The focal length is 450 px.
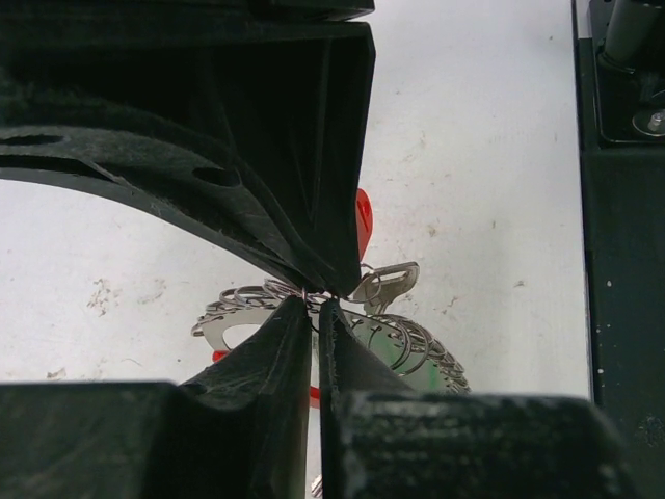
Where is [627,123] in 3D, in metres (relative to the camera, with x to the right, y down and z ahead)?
(0.220, -0.094, 0.336)

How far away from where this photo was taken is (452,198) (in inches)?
13.35

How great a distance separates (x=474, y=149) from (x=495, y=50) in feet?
0.441

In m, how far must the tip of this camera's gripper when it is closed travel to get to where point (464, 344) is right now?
0.156

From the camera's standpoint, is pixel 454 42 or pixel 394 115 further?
pixel 454 42

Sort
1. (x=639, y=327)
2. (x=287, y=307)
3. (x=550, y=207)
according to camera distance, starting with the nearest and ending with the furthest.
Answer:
(x=287, y=307)
(x=639, y=327)
(x=550, y=207)

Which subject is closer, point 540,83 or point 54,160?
point 54,160

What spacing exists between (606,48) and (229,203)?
1.292ft

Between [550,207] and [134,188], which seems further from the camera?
[550,207]

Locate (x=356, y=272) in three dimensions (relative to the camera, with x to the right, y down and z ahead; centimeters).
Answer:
(0.8, 0.8, 14.6)

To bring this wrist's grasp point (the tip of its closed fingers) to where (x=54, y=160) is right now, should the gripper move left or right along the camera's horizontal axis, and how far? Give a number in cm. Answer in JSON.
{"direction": "left", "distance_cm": 4.0}

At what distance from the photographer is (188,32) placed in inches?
2.60

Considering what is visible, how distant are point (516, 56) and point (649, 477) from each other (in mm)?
354

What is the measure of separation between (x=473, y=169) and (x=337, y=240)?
9.89 inches

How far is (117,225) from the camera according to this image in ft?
1.326

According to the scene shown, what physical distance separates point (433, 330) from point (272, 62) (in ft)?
0.727

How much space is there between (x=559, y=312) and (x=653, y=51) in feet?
0.721

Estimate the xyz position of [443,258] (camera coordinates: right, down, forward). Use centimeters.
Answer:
(7.6, 0.6, 31.1)

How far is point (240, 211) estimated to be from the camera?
0.323ft

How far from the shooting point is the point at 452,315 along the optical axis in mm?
286

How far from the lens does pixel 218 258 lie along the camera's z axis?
0.355 m

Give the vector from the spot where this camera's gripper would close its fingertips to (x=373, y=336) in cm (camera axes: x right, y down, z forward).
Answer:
(2.1, 1.3, 1.5)

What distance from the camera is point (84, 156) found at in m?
0.067

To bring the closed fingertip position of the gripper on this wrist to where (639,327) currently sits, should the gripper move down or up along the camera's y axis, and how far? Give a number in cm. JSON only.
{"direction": "down", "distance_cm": 2.6}

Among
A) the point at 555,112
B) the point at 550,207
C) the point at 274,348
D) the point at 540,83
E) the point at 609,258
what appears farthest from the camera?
the point at 540,83

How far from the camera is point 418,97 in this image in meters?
0.414

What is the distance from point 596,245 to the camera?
0.291 m
